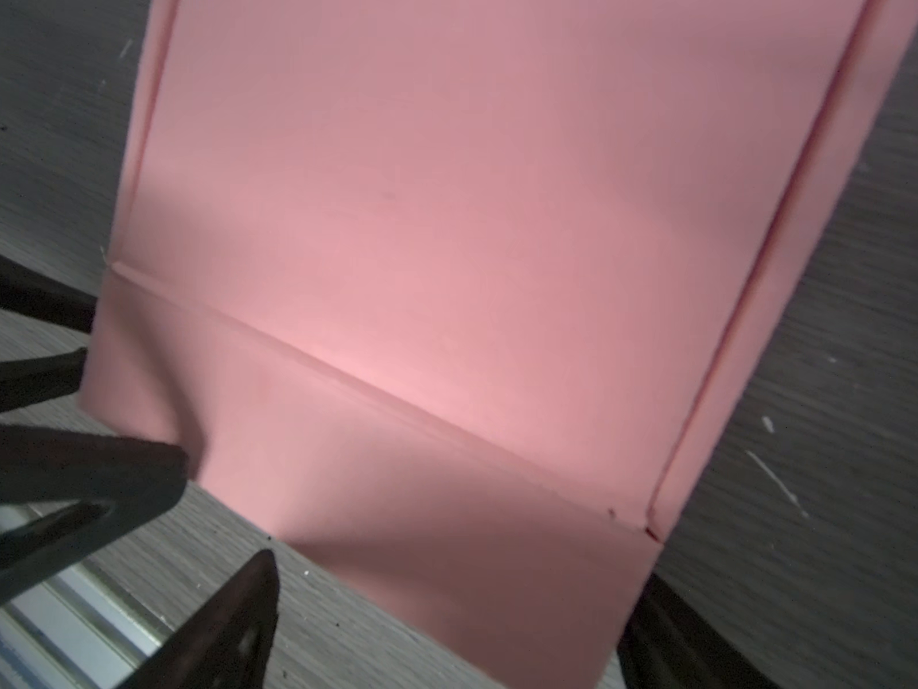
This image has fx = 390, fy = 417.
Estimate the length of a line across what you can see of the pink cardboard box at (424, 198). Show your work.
Physical size ~ 14.3 cm
Edges: (141, 59), (754, 361)
Size in the image = sqrt((754 - 141)**2 + (361 - 59)**2) = 683 px
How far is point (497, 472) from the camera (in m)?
0.07
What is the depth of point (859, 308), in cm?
9.4
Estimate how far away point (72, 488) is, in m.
0.07
